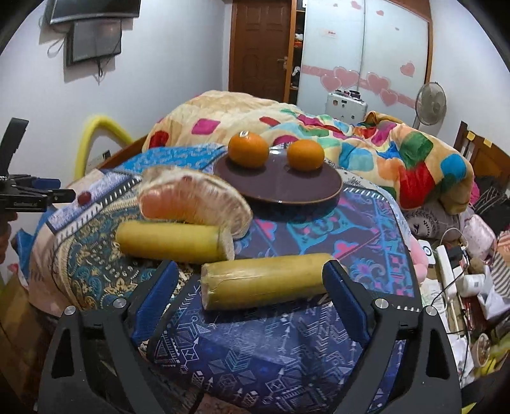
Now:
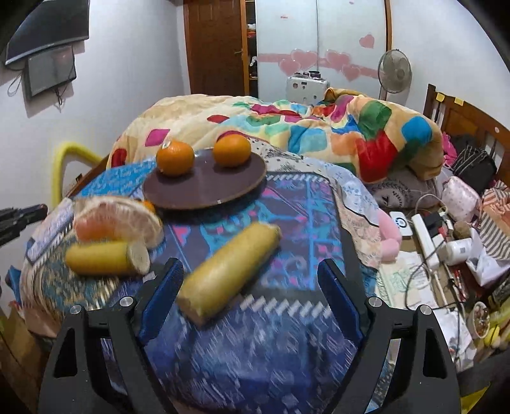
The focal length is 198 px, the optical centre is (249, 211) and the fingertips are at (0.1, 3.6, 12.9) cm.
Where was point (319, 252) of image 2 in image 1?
[393, 262]
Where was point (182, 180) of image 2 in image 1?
[255, 173]
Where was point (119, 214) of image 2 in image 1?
[206, 193]
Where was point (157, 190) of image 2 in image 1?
[229, 178]
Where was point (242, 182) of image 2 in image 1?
[324, 188]
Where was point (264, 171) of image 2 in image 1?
[341, 182]
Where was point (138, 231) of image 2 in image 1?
[225, 218]
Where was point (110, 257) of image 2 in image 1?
[191, 242]
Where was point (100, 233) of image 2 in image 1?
[177, 211]
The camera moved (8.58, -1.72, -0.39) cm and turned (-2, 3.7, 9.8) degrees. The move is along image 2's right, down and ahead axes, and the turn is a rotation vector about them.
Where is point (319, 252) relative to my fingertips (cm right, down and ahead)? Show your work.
In image 1: (393, 262)
Lens distortion: too large to triangulate
Depth ≈ 18.9 cm
Right of the camera ≈ 7.1 cm
Down from the camera ≈ 4.2 cm
Offset = (right, down, depth) − fingertips = (7.1, 4.2, 18.9) − (0.1, 3.6, 12.9) = (7.0, 0.6, 6.0) cm
Would closing now pinch that exact spot? no
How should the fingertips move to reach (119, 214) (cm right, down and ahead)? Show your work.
In image 1: (206, 193)
Lens distortion: too large to triangulate
Depth ≈ 17.7 cm
Right of the camera ≈ -13.9 cm
Down from the camera ≈ 0.3 cm
Offset = (right, down, depth) − fingertips = (-13.9, 0.3, 17.7) − (0.1, 3.6, 12.9) = (-14.0, -3.3, 4.8) cm
Would closing now pinch that exact spot? no
